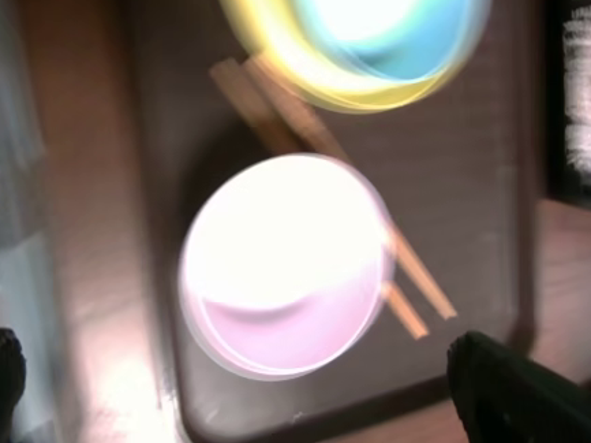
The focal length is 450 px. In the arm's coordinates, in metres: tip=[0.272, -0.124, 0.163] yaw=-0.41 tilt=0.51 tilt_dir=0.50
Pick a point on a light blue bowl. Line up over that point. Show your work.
Light blue bowl: pixel (389, 6)
Where the gripper would land: (132, 240)
Error right in the image ≈ 0.168 m
Error up in the image ≈ 0.153 m
Image right, in the arm's axes = (cos(yaw), sin(yaw)) = (cos(-0.41), sin(-0.41)) = (0.917, -0.399)
Image up, in the arm's axes = (-sin(yaw), cos(yaw)) = (0.399, 0.917)
Move = error right × image right + error up × image up = 0.168 × (0.917, -0.399) + 0.153 × (0.399, 0.917) = (0.215, 0.073) m
New position = tip + move = (0.272, -0.124) + (0.215, 0.073) = (0.487, -0.051) m
Length of the move = √(0.215² + 0.073²) = 0.227 m
Lined up before moving (within 0.02 m)? 0.227 ≥ 0.02, so no
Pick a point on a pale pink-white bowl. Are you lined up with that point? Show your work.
Pale pink-white bowl: pixel (287, 248)
Where the gripper would land: (132, 240)
Error right in the image ≈ 0.093 m
Error up in the image ≈ -0.006 m
Image right, in the arm's axes = (cos(yaw), sin(yaw)) = (cos(-0.41), sin(-0.41)) = (0.917, -0.399)
Image up, in the arm's axes = (-sin(yaw), cos(yaw)) = (0.399, 0.917)
Move = error right × image right + error up × image up = 0.093 × (0.917, -0.399) + (-0.006) × (0.399, 0.917) = (0.083, -0.043) m
New position = tip + move = (0.272, -0.124) + (0.083, -0.043) = (0.355, -0.167) m
Length of the move = √(0.083² + (-0.043)²) = 0.093 m
Lined up (within 0.02 m)? 0.093 ≥ 0.02, so no
